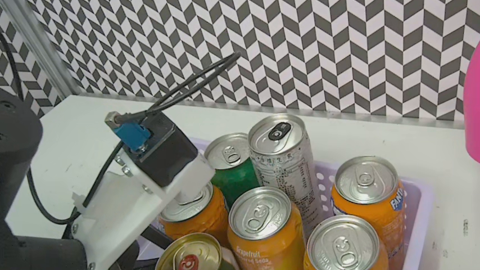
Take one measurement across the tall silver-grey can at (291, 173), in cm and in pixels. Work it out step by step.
Actual span ≈ 5.4 cm
Edges: (261, 181), (315, 168)
Apparent span = √((315 − 261)² + (181 − 168)²) = 56 px
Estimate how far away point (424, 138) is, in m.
0.521
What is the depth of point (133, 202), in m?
0.230
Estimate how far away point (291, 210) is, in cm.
32.0
